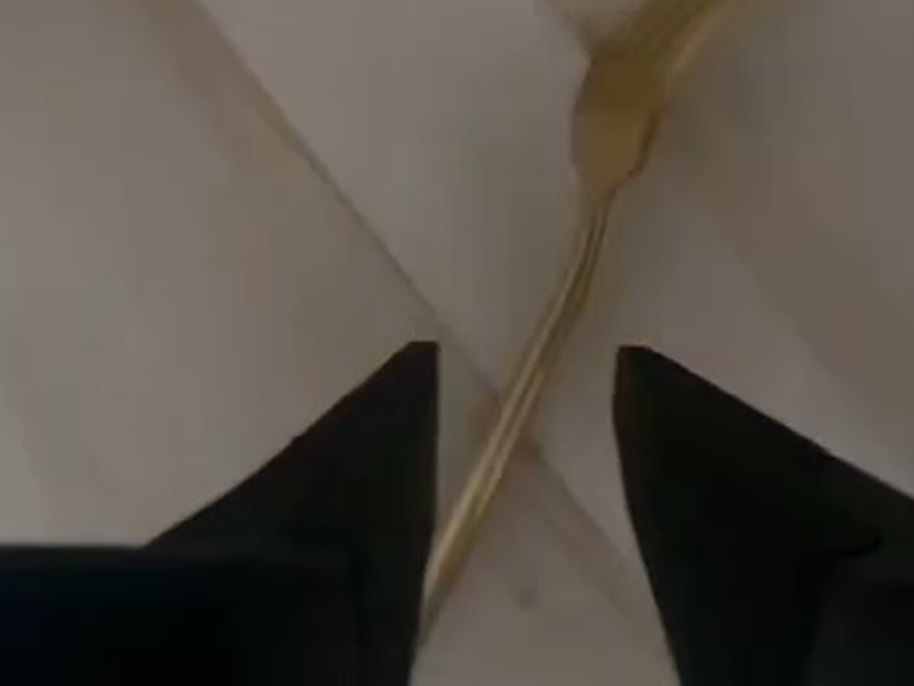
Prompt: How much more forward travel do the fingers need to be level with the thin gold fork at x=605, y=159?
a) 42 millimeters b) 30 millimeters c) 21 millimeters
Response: a

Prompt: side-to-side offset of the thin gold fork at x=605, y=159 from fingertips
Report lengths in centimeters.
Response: Right by 1.3 centimeters

